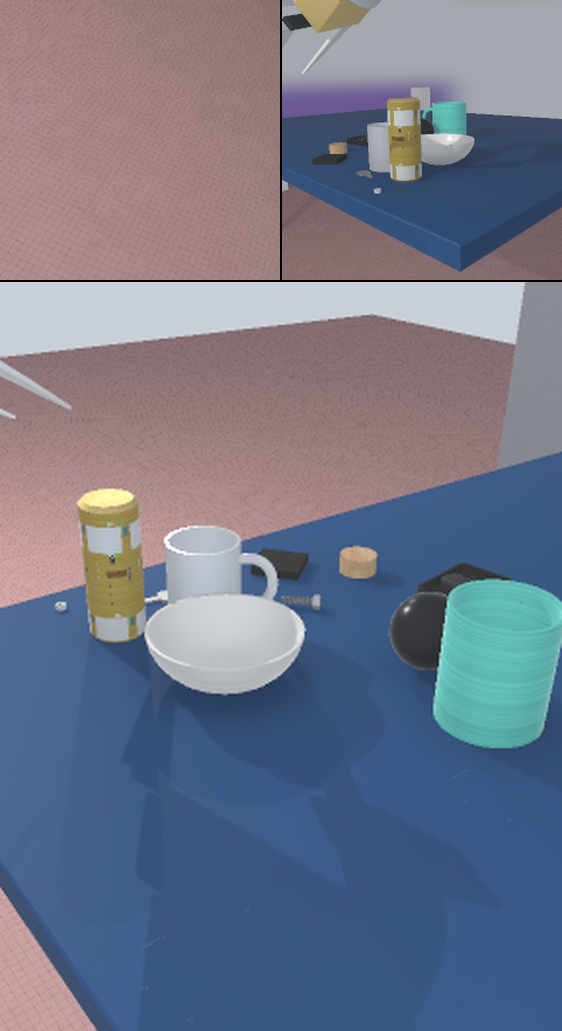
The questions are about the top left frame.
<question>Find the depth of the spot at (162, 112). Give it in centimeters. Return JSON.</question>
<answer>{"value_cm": 125.8}</answer>
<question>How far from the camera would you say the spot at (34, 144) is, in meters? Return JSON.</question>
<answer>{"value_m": 1.139}</answer>
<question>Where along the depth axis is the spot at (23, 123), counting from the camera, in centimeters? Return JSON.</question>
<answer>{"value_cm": 117.1}</answer>
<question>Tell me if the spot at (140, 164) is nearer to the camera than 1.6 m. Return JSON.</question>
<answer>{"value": true}</answer>
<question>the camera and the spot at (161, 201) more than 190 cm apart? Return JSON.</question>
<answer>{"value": false}</answer>
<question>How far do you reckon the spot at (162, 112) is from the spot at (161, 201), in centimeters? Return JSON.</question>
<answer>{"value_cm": 27.5}</answer>
